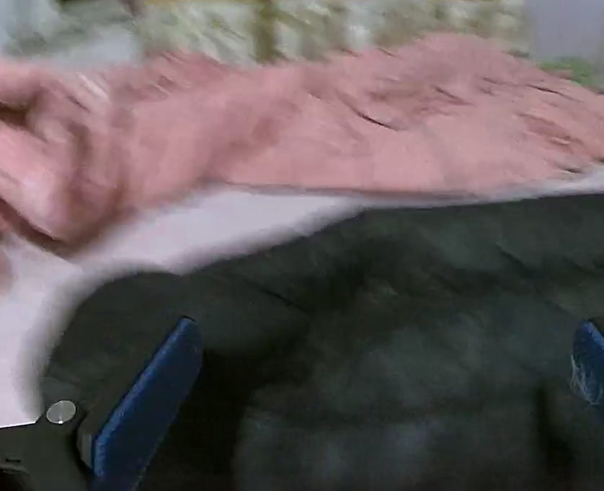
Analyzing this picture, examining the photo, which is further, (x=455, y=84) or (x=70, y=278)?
(x=455, y=84)

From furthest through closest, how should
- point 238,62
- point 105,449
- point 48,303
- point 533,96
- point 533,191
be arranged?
point 238,62 → point 533,96 → point 533,191 → point 48,303 → point 105,449

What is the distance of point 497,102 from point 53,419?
0.815m

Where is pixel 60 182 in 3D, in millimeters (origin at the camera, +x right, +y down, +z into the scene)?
(-275, -60, 443)

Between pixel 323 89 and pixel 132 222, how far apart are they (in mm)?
414

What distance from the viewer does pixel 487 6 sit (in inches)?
44.84

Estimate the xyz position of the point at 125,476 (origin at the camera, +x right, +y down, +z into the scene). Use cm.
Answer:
(-3.8, 4.8, 7.7)

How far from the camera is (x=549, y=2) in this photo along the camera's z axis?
117.7 cm

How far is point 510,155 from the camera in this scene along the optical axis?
0.596 metres

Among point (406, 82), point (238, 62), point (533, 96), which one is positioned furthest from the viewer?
point (238, 62)

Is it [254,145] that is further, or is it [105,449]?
[254,145]

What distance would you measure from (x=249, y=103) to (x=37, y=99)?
0.357 metres

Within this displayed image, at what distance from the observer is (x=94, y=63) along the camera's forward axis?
1.248 metres

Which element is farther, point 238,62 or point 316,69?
point 238,62

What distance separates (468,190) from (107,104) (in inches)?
21.60

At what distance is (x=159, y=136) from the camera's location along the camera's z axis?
0.629m

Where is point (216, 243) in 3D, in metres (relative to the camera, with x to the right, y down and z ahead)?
(-0.105, -0.001, 0.538)

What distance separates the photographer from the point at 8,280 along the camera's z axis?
1.532 feet

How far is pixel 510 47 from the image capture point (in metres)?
1.225

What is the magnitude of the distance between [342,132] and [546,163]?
0.328 meters

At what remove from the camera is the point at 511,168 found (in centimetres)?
58.3

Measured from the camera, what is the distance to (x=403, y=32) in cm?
113.9

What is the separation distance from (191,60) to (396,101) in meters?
0.439
